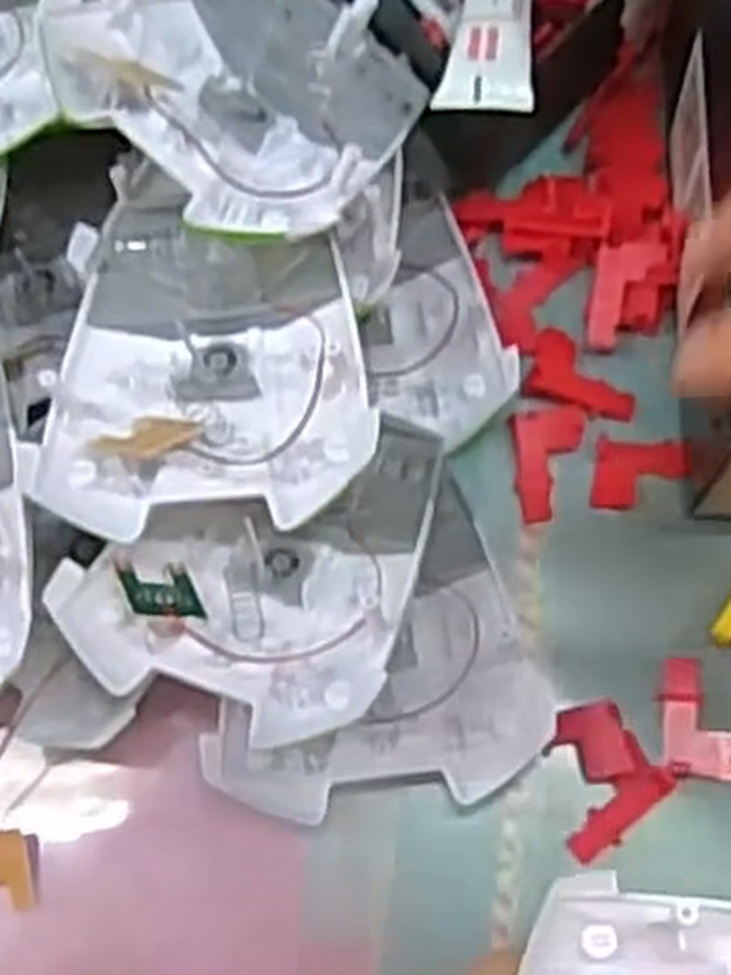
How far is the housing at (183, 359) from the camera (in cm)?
38.0
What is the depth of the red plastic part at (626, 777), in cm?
40.4
